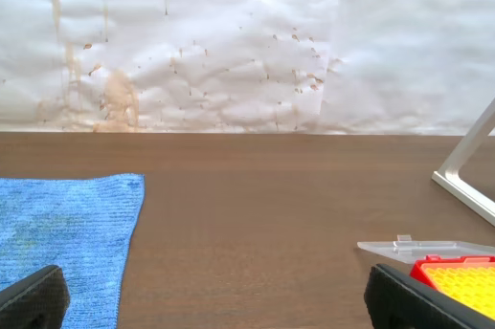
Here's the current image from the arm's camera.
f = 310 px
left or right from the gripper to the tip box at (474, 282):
Right
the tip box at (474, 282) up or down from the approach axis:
Down
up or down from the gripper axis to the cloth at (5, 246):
Down
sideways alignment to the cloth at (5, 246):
23.1 cm to the left
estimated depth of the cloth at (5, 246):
33.1 cm
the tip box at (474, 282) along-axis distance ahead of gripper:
12.7 cm
